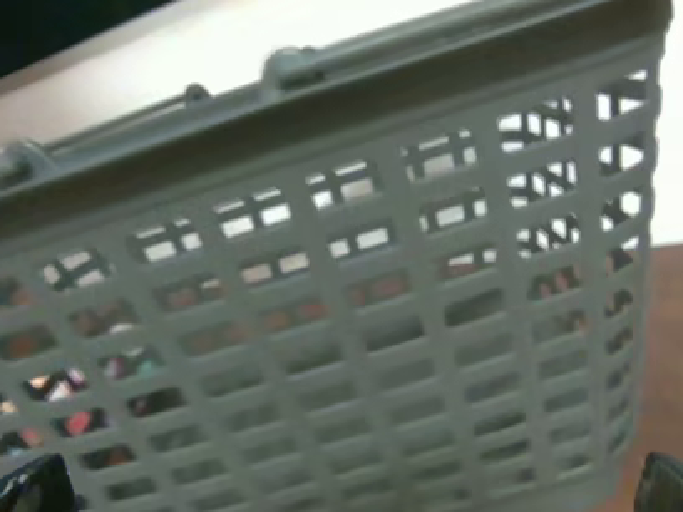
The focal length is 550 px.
1. Is the arm lined up on the basket @ (273, 298), give or take 1.7 cm? (yes/no)
no
